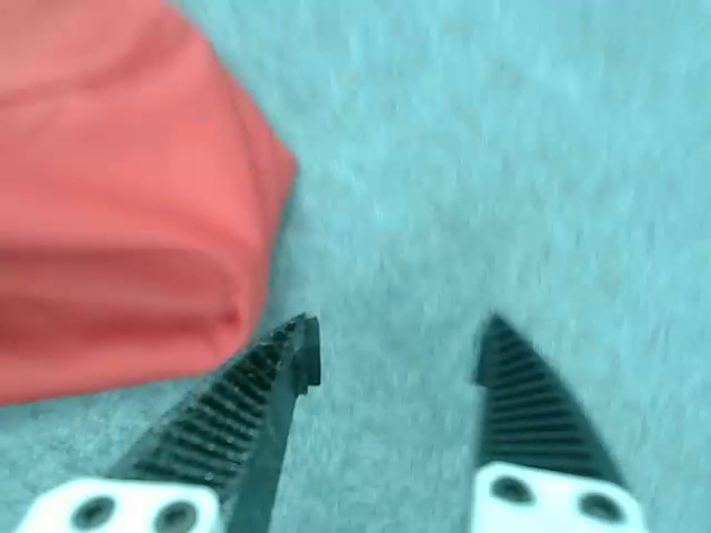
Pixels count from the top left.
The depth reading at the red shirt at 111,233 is 19.4 centimeters.
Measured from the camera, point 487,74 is 29.4 centimeters away.
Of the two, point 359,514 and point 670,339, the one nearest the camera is point 359,514.
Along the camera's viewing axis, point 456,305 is 26.9 centimeters out.
